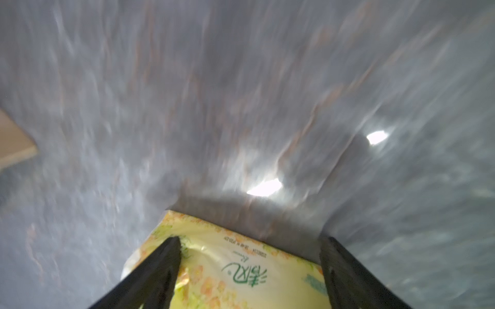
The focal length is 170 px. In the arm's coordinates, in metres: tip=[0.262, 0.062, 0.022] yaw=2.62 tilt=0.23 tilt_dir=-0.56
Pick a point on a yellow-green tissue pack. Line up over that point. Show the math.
Yellow-green tissue pack: at (234, 273)
Going straight down, the gripper lands at: (256, 251)
Gap right in the image ≈ -0.010 m
Gap up in the image ≈ -0.003 m
Image right, in the arm's axes = (cos(yaw), sin(yaw)) = (cos(2.62), sin(2.62)) = (-0.867, 0.498)
Image up, in the arm's axes = (-sin(yaw), cos(yaw)) = (-0.498, -0.867)
Move = gap right × image right + gap up × image up = -0.010 × (-0.867, 0.498) + (-0.003) × (-0.498, -0.867) = (0.010, -0.002) m
Goal = tip + move = (0.262, 0.062) + (0.010, -0.002) = (0.272, 0.060) m
Length of the move = √(0.010² + (-0.002)²) = 0.010 m
Lined up to begin with (within 0.02 m)? 0.010 < 0.02, so yes
